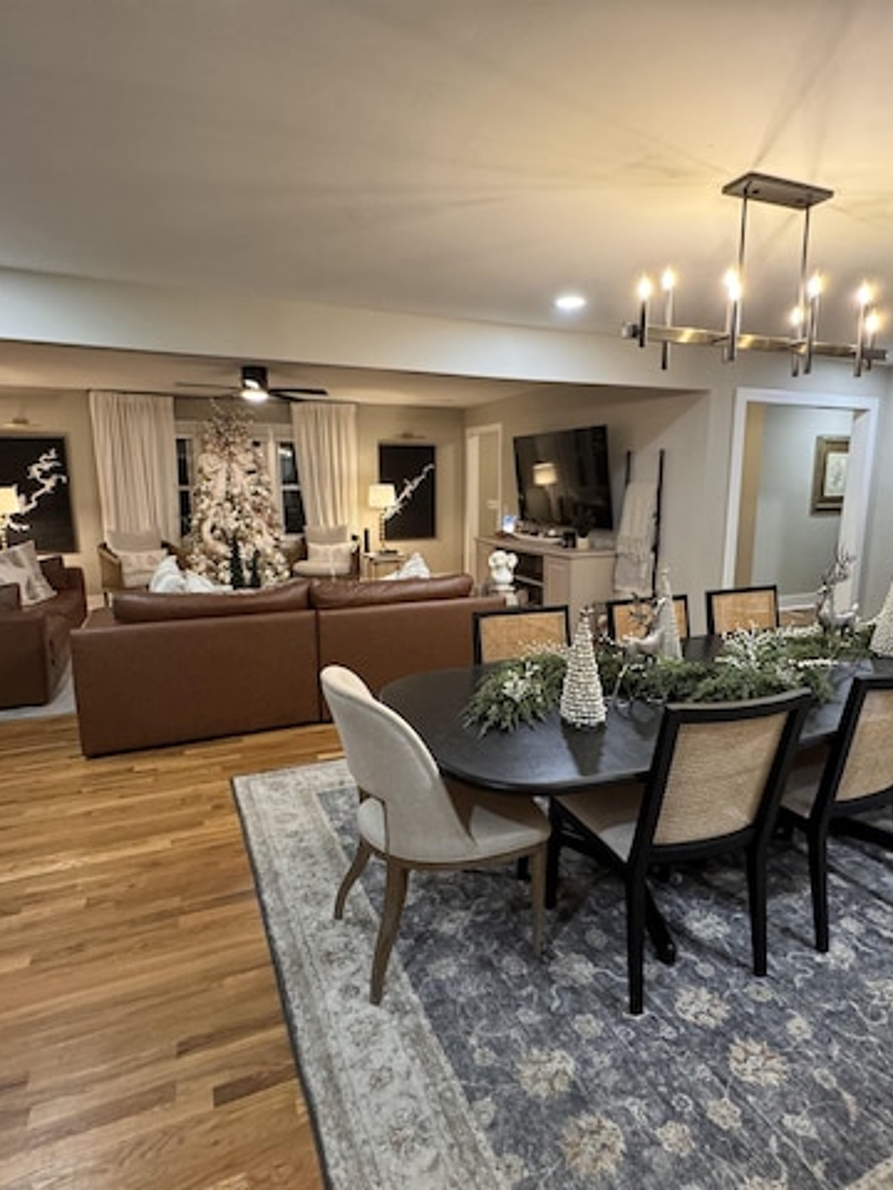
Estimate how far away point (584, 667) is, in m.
2.000
